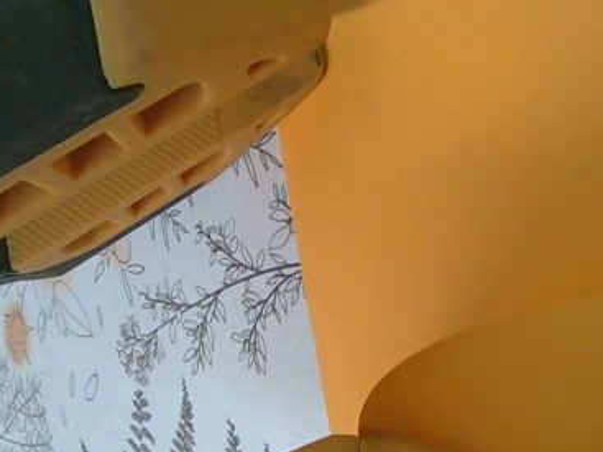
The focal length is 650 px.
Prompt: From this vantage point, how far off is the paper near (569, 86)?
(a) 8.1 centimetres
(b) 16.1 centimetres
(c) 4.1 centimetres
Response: (a) 8.1 centimetres

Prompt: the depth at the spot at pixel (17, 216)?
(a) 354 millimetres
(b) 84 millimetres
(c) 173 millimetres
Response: (b) 84 millimetres

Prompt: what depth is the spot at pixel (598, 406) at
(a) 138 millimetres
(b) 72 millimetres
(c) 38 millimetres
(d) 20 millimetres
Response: (b) 72 millimetres

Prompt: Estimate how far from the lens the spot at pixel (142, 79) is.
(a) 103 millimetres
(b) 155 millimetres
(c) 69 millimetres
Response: (c) 69 millimetres

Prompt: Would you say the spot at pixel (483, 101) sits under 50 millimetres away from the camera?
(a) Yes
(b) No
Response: (b) No

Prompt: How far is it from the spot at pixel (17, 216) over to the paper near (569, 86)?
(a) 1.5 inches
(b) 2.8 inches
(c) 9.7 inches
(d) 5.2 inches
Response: (b) 2.8 inches

